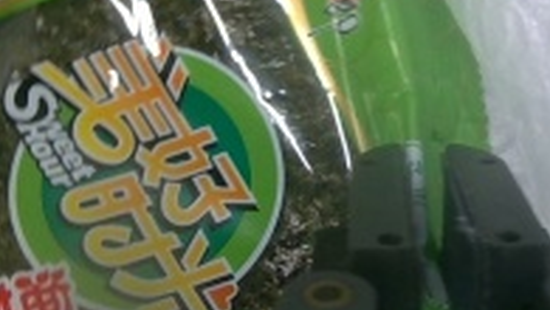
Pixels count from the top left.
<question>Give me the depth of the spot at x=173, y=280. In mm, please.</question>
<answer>94 mm.</answer>
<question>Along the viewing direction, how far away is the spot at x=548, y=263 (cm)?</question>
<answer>6.8 cm.</answer>
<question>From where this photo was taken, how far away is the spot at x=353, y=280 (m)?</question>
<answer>0.068 m.</answer>
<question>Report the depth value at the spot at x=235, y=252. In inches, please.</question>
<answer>3.7 in.</answer>
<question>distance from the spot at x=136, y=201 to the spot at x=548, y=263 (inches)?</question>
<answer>2.4 in.</answer>
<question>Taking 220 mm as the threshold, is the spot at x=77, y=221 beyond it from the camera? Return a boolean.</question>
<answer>False</answer>
